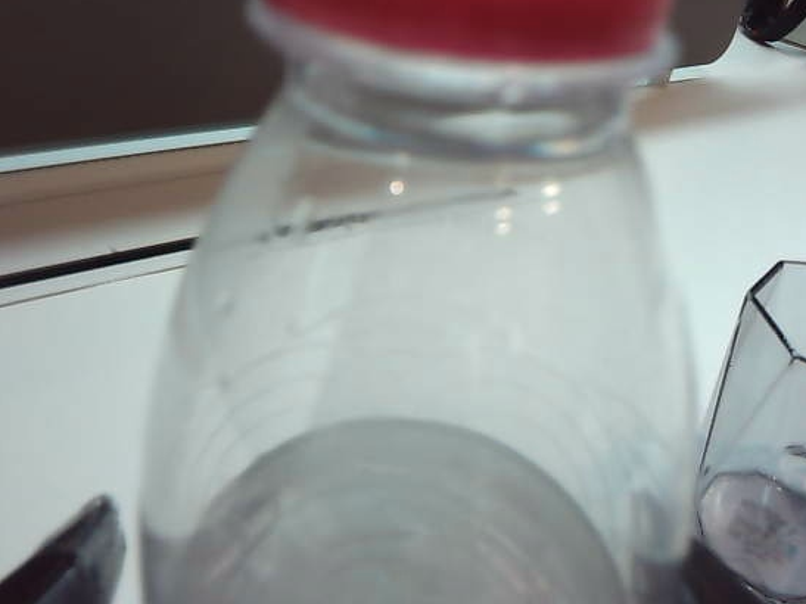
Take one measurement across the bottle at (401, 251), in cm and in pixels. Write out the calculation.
Real size ≈ 29.7 cm
Opposite edges: (193, 251), (660, 251)
Apparent size = 660 - 193 = 467 px
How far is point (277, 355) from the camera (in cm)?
32.8
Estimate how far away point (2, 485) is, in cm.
25.0
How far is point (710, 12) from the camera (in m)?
0.73
